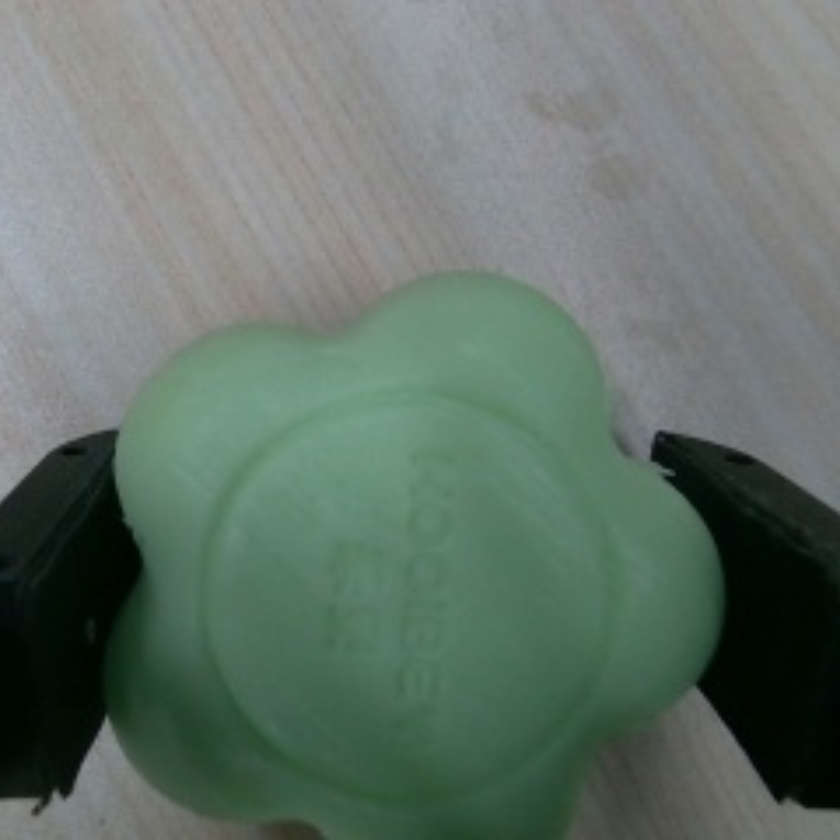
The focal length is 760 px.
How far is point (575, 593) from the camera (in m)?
0.063
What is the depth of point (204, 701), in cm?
6.6
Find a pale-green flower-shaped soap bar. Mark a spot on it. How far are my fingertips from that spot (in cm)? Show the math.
Where the fingertips would meet: at (377, 463), depth ≈ 11.2 cm
Pale-green flower-shaped soap bar: at (425, 607), depth ≈ 6.2 cm
Ahead = object depth - fingertip depth = 6.2 - 11.2 = -5.0 cm
Right of the fingertips ≈ 0.0 cm
Down from the fingertips ≈ 0.9 cm
Total distance = √(ahead² + right² + down²) = √((-5.0)² + 0.0² + 0.9²) = 5.1 cm
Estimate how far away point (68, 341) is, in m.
0.106
